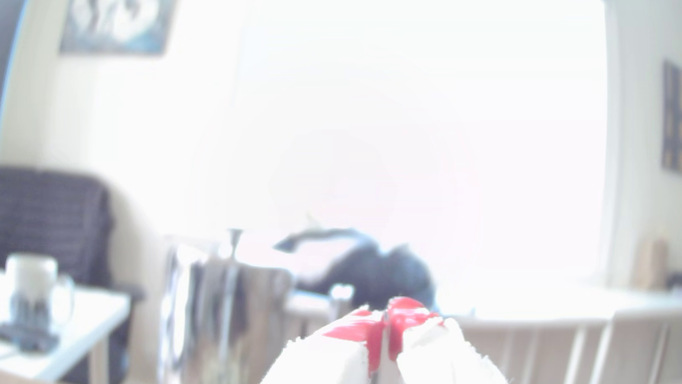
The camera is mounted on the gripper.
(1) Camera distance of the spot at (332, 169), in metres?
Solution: 1.19 m, roughly.
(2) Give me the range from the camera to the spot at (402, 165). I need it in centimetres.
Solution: Roughly 124 cm.
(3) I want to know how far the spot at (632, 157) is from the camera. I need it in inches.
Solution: I'd say 57 in.
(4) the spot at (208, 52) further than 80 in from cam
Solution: No
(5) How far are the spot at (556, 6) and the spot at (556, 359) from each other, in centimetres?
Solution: Roughly 105 cm.
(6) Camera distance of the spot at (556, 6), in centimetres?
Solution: 135 cm, roughly.
